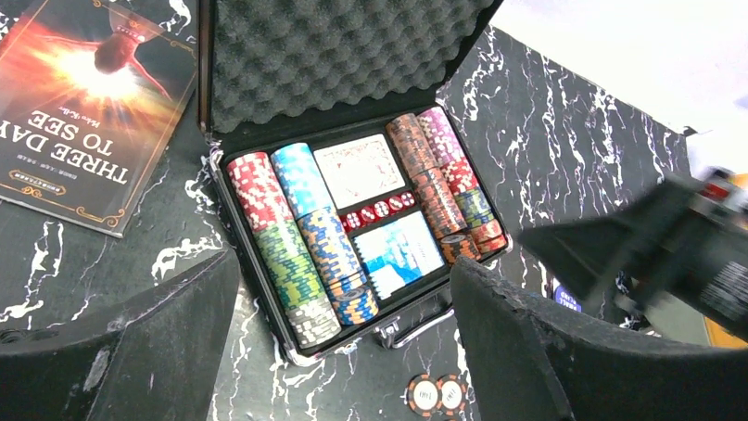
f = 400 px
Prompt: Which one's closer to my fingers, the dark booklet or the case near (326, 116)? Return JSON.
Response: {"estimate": "case"}

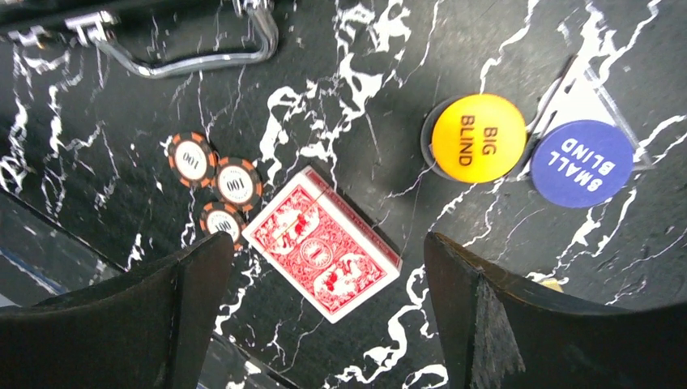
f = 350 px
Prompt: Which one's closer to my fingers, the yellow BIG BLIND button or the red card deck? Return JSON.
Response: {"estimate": "red card deck"}

